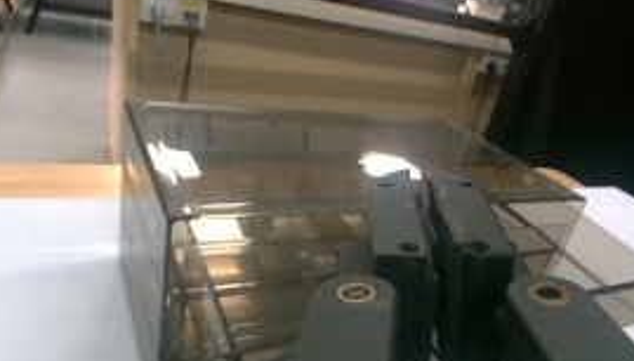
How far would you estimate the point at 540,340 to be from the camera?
6.1 cm

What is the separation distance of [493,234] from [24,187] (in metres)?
0.427

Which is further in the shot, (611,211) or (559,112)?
(559,112)

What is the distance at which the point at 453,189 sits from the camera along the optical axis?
0.346 ft

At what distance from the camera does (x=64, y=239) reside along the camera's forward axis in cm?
33.7

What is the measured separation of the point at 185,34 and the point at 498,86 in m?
1.058

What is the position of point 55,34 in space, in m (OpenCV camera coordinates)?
(-1.633, -0.915, 3.441)

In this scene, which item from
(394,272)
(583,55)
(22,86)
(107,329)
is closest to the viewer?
(394,272)

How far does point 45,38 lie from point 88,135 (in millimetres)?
1576

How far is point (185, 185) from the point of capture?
0.717 feet

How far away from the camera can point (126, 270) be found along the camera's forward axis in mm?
304

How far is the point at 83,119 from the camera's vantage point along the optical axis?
223.6cm

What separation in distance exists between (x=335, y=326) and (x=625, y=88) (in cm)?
147.5

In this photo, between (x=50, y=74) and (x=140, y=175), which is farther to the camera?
(x=50, y=74)

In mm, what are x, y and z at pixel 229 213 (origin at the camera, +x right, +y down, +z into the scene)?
(-32, 13, 195)

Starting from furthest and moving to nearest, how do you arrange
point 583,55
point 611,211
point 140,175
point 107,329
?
point 583,55 → point 611,211 → point 107,329 → point 140,175

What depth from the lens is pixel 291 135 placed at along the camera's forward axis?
30.2 centimetres

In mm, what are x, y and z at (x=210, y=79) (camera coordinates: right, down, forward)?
(-300, -291, 1532)

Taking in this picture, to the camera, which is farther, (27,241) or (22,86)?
(22,86)

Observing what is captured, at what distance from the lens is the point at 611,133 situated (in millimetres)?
1311

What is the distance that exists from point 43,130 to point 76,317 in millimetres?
2024

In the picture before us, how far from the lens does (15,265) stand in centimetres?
30.7

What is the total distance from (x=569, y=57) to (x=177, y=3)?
1.110 metres
